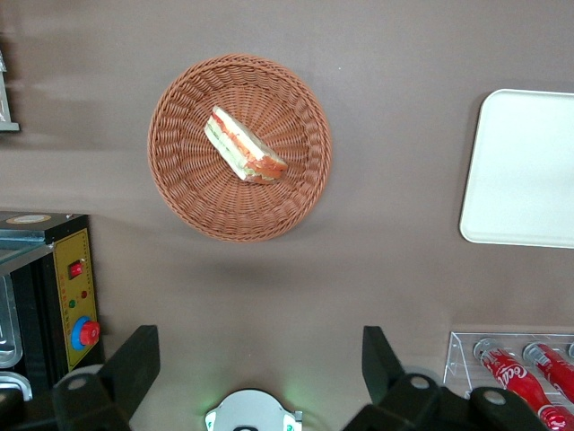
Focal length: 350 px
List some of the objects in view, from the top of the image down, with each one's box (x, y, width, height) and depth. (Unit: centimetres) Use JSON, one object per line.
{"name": "round wicker basket", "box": [148, 54, 183, 188], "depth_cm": 60.8}
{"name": "white tray", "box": [460, 90, 114, 158], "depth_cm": 61.3}
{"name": "sandwich", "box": [204, 106, 84, 78], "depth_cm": 49.2}
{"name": "black and yellow machine", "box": [0, 212, 104, 187], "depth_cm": 55.0}
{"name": "clear plastic bin", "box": [443, 332, 131, 81], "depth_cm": 70.5}
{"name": "red soda bottle", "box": [474, 339, 100, 92], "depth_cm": 60.4}
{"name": "red soda bottle", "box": [523, 342, 51, 60], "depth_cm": 62.2}

